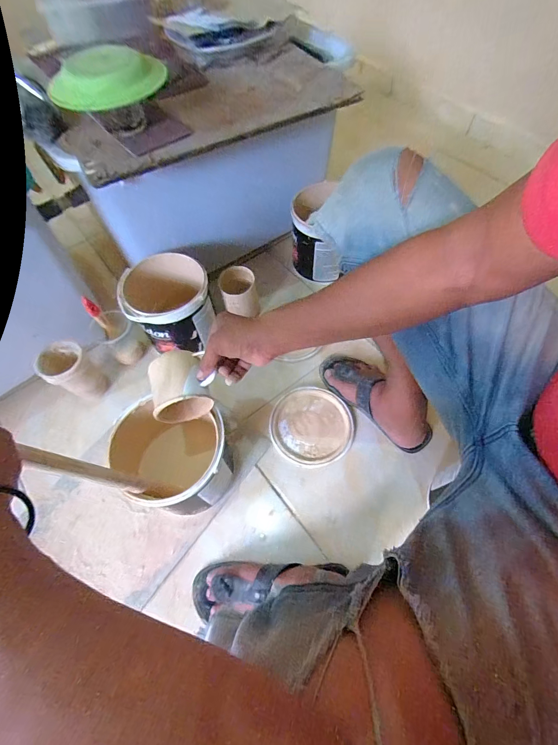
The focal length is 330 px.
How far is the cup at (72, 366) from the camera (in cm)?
72.9
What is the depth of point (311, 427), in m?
0.72
